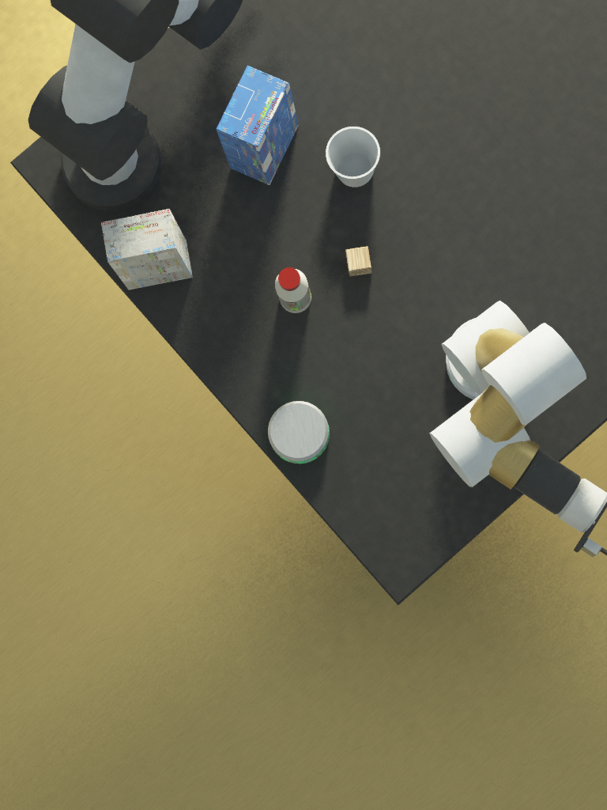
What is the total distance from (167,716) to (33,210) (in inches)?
40.91

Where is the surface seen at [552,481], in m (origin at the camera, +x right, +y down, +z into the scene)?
(0.320, 0.098, 2.140)

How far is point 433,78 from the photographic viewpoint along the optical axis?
2429 mm

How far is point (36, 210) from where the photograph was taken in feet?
10.992

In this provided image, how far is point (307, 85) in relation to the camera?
2.441m

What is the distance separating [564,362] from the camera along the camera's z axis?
2.063 m

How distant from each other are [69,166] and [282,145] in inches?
12.18

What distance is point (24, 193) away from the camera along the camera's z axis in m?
3.358

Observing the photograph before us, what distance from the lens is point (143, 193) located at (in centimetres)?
240.5

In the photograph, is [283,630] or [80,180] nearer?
[80,180]

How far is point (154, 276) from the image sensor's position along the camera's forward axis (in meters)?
2.362

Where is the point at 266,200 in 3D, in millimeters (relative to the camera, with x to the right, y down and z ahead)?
(-53, -296, 2417)

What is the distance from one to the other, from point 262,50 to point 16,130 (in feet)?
3.487

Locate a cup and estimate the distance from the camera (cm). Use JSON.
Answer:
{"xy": [353, 155], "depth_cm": 241.4}

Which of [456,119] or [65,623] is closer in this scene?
[456,119]

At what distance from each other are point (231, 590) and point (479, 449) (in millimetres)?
1162

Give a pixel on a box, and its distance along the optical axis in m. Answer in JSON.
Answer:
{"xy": [258, 125], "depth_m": 2.253}

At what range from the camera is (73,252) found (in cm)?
333.0

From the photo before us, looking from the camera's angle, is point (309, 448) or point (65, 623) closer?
point (309, 448)
